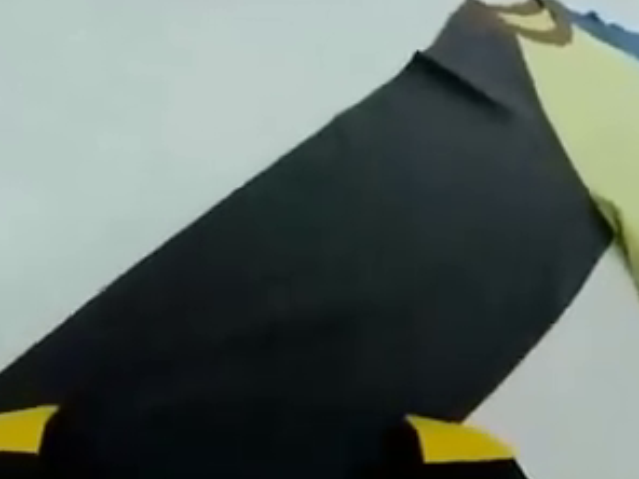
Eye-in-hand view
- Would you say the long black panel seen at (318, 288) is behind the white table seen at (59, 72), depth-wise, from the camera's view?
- no
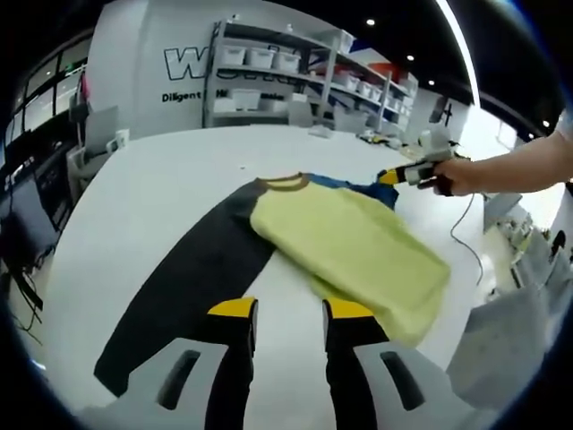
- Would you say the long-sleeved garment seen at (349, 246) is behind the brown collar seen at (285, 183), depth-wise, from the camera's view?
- no
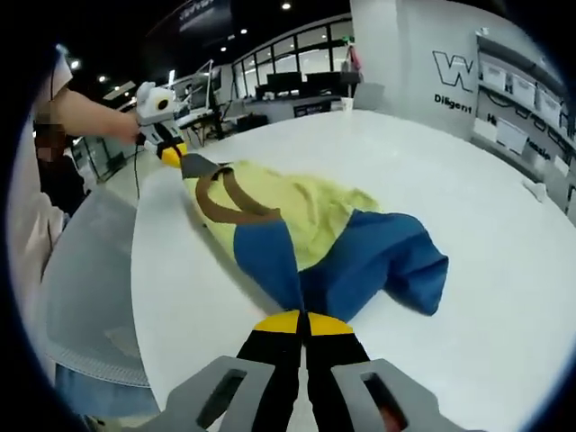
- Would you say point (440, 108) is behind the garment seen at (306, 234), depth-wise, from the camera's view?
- yes
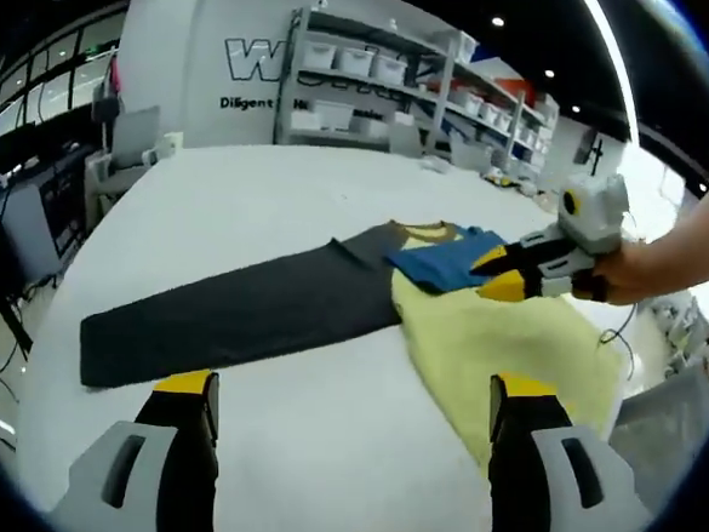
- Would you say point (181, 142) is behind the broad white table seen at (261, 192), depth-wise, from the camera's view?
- yes
